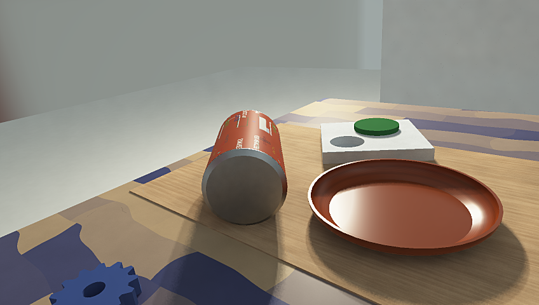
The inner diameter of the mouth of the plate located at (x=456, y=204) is 0.135 meters.
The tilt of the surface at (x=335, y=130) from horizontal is 0°.
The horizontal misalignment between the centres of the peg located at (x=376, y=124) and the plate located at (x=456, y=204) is 0.172 meters.
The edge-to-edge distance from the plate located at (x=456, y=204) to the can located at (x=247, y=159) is 0.019 meters.
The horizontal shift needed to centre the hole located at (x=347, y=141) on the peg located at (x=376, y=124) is 0.057 meters.
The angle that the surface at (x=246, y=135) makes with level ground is 8°.
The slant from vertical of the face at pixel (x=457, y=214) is 90°.
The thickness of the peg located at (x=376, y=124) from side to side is 0.053 meters.
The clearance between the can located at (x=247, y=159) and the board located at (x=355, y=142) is 0.047 meters.
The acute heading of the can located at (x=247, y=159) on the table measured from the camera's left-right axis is 89°.
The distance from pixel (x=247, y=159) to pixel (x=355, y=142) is 0.200 meters.
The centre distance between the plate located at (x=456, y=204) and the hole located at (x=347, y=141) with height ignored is 0.133 meters.
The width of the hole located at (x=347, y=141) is 0.039 meters.
